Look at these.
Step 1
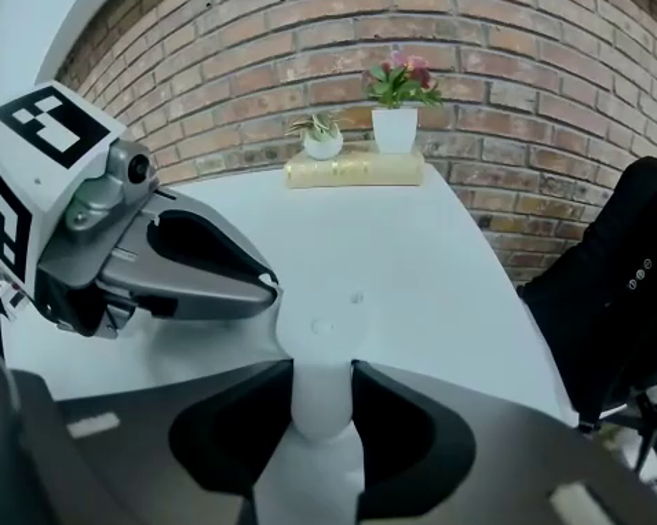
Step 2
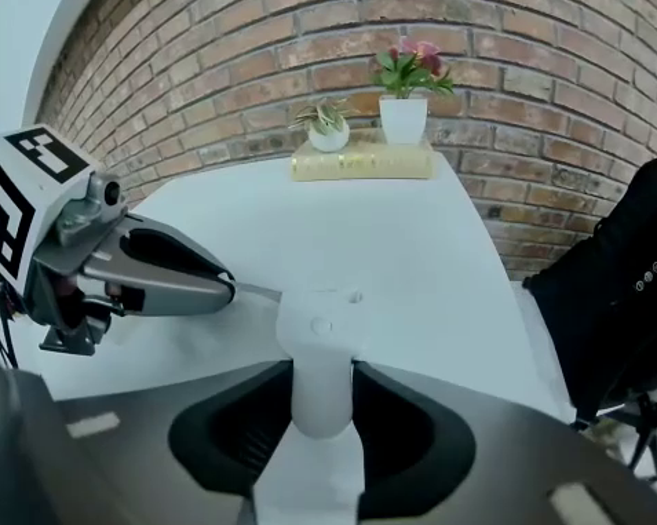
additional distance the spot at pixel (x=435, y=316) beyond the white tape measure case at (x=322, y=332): 1.4 in
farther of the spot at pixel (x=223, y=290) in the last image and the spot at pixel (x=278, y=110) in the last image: the spot at pixel (x=278, y=110) in the last image
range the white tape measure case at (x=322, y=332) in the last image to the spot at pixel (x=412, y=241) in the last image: 5.5 in
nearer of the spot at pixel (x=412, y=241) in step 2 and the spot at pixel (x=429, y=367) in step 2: the spot at pixel (x=429, y=367) in step 2
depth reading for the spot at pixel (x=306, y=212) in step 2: 10.6 in
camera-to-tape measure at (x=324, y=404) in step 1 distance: 3.7 in
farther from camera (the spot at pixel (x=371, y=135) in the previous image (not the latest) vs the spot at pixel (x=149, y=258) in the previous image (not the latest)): the spot at pixel (x=371, y=135) in the previous image (not the latest)
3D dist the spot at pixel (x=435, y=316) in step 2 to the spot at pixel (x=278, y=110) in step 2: 18.9 in
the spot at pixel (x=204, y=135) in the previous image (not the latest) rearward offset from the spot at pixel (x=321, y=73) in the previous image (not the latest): 4.8 in
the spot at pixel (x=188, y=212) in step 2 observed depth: 13.6 in
